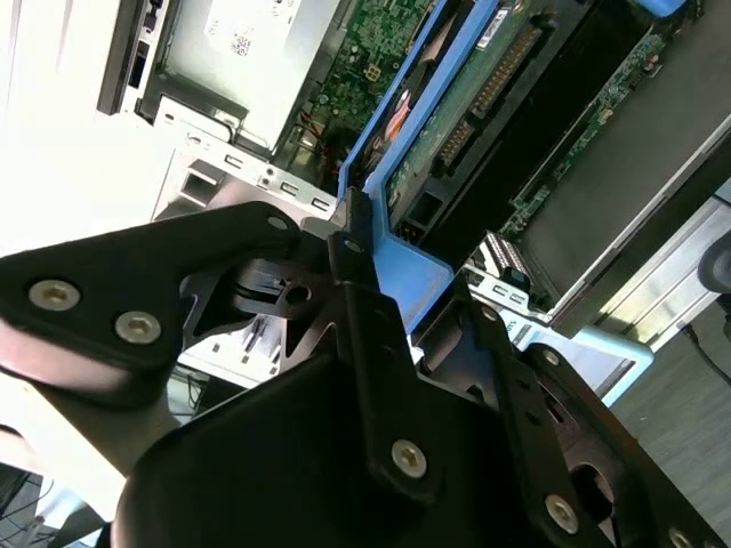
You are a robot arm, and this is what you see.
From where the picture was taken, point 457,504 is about 6.9 centimeters away.
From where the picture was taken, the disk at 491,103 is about 11.9 centimeters away.
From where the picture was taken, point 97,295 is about 6.9 centimeters away.
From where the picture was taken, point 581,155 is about 42.7 centimeters away.
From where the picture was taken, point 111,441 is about 6.3 centimeters away.
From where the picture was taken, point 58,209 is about 48.3 centimeters away.
